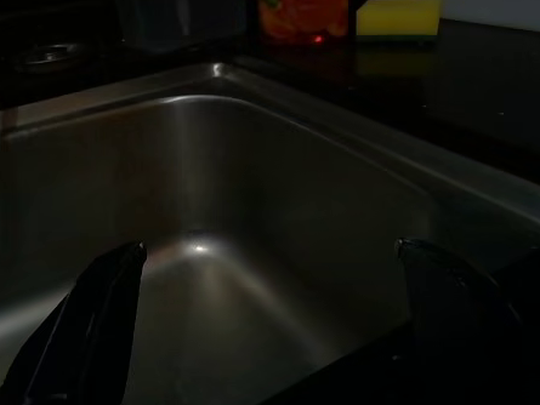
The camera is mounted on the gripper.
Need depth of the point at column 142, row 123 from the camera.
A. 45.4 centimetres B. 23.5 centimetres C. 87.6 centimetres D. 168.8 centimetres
A
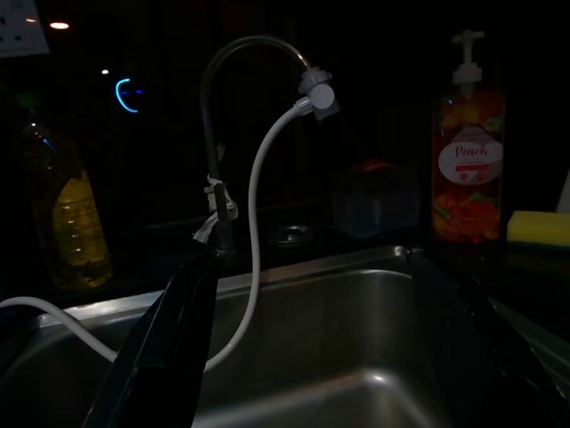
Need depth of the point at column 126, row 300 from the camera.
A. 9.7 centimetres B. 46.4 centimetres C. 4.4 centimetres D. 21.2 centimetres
B
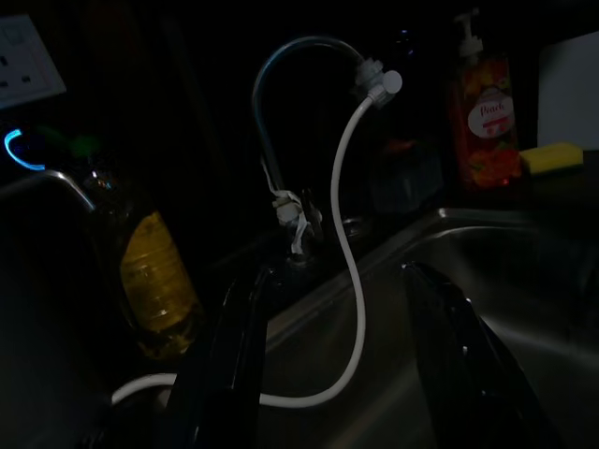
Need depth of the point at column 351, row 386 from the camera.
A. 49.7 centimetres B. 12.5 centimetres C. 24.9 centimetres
A
